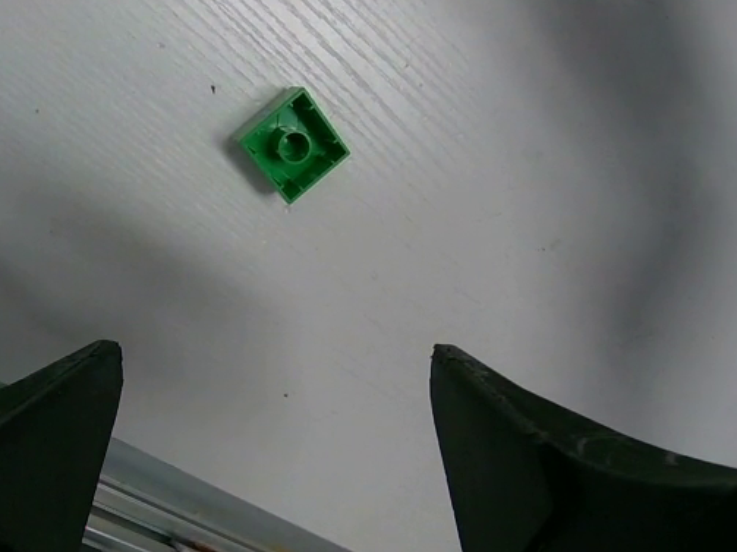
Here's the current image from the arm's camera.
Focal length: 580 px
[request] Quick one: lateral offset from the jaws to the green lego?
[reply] 3 mm right.
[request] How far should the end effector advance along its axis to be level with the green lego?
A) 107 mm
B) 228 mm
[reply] A
